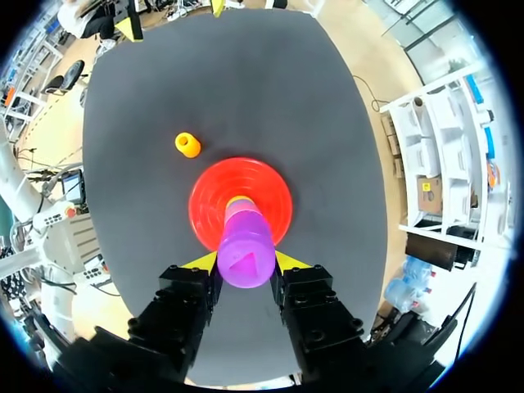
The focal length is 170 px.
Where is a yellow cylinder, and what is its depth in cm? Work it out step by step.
Location: (186, 143)
Opposite edges: (180, 152), (195, 137)
Span in pixels = √((195 − 180)² + (152 − 137)²) = 21 px
Real span ≈ 3.0 cm
Distance from the camera = focal length × real span ÷ span in pixels = 170 × 3.0 ÷ 21 = 24.3 cm
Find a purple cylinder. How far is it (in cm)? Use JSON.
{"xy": [248, 237], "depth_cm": 8.4}
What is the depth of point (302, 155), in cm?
30.2
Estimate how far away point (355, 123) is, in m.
0.312
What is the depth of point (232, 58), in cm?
28.0
